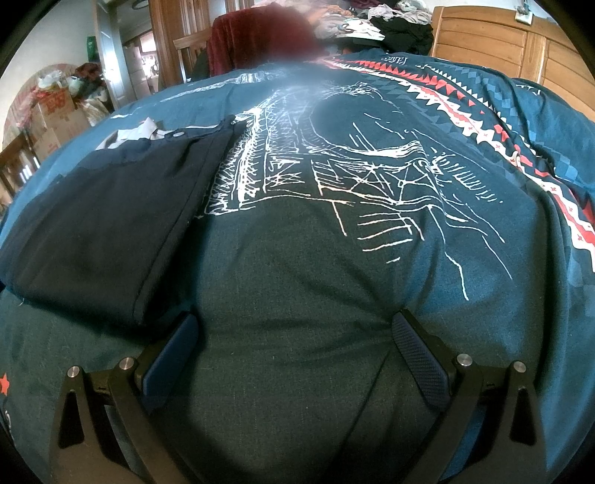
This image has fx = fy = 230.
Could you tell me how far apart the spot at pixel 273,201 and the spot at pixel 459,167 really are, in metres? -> 0.169 m
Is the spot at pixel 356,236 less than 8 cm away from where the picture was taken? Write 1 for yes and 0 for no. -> 0
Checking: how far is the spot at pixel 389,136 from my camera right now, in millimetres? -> 193 mm
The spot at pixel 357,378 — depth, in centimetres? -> 8.6 cm
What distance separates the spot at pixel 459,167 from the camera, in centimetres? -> 16.0 cm
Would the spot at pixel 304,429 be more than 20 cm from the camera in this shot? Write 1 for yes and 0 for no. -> 0
